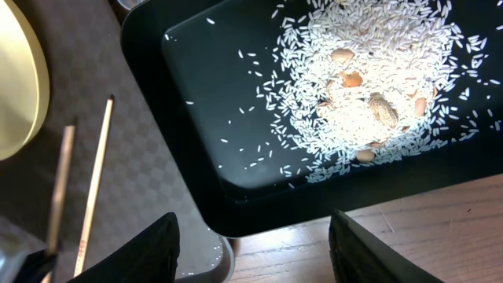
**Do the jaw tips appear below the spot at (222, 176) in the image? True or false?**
true

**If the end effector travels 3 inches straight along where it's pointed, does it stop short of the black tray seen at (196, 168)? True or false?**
true

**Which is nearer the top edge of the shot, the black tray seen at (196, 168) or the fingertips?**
the black tray seen at (196, 168)

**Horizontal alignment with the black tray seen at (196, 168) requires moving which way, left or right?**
left

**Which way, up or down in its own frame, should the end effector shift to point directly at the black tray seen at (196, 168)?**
down

